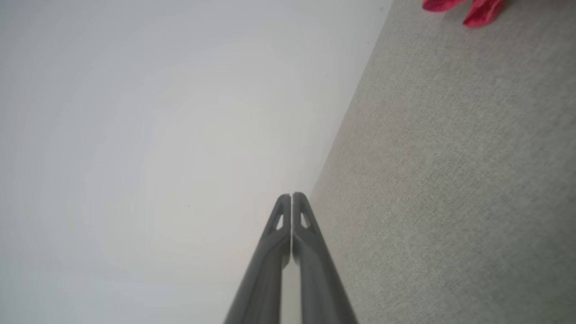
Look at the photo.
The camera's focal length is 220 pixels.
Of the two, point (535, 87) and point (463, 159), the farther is point (463, 159).
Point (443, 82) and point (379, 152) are 9.3 cm apart.
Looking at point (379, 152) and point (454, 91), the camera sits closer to point (454, 91).
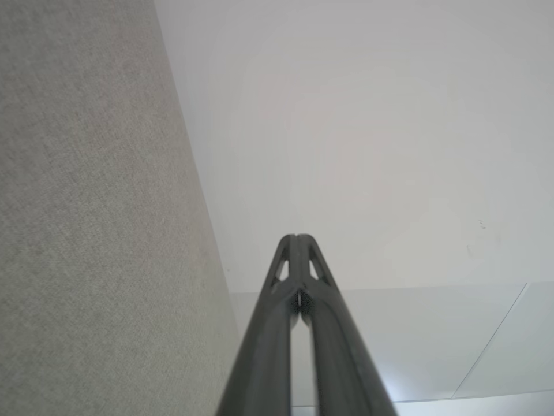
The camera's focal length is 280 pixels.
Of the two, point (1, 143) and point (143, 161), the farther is point (143, 161).
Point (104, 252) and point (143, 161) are 8.9 cm apart.
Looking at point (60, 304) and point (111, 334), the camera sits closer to point (60, 304).
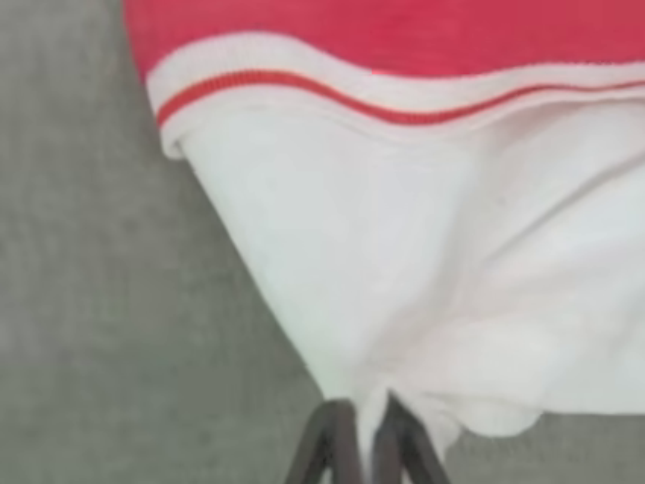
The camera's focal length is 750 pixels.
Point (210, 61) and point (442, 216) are 6.8 cm apart.
